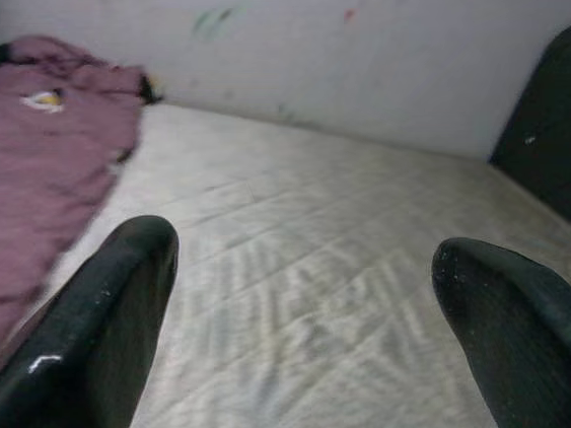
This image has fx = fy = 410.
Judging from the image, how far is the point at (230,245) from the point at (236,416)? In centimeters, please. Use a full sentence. A string stretched from the point at (230,245) to the point at (236,416) would measure 32.5 centimeters.
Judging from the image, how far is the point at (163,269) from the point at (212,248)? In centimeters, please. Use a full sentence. A string stretched from the point at (163,269) to the point at (212,248) would measure 63.8 centimeters.
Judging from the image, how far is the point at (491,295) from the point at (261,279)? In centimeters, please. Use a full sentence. A string stretched from the point at (491,295) to the point at (261,279) would measure 61.2 centimeters.
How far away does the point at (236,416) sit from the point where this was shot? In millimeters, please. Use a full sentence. Along the camera's viewing axis, the point at (236,416) is 464 millimeters out.
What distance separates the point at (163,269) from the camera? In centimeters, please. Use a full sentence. The point at (163,269) is at a depth of 9.1 centimeters.
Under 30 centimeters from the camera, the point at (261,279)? no
